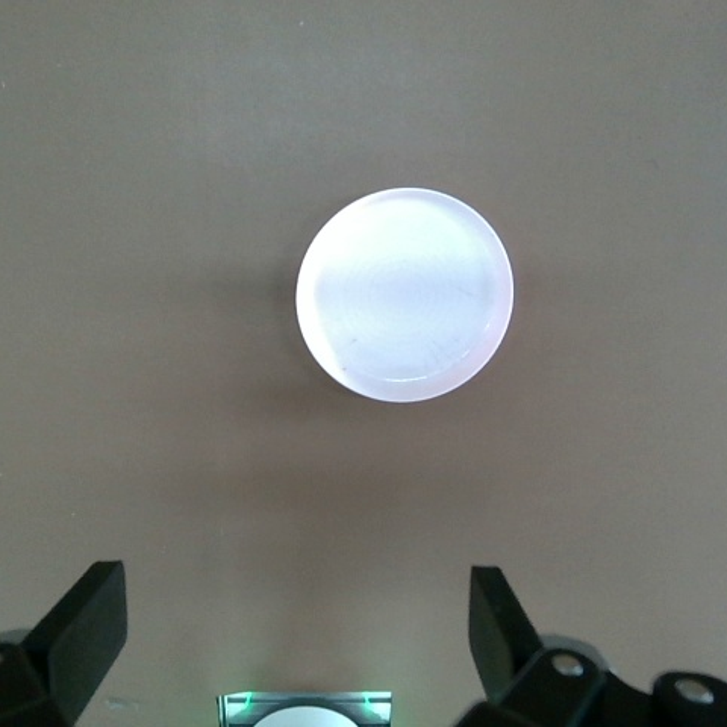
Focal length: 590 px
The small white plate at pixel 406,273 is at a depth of 51.0 cm.
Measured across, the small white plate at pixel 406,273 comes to 18.4 cm.
